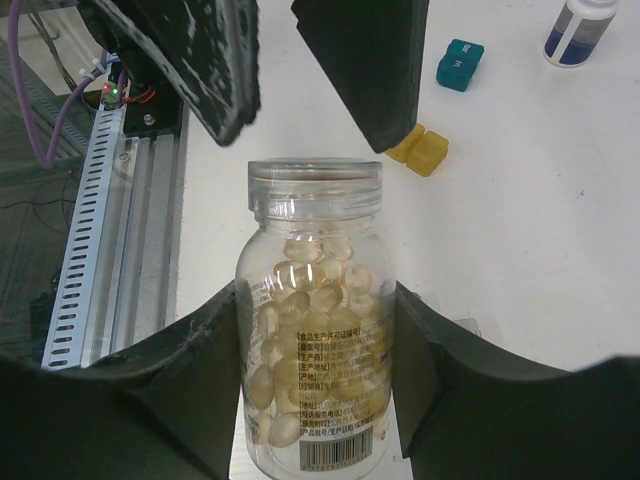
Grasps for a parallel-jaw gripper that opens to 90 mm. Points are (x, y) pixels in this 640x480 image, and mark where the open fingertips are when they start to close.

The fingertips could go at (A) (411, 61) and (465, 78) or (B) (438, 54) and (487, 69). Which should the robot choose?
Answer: B

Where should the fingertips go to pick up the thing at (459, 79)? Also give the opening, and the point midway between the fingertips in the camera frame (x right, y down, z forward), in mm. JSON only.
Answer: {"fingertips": [[433, 62], [483, 76]], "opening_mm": 62, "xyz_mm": [164, -208, 463]}

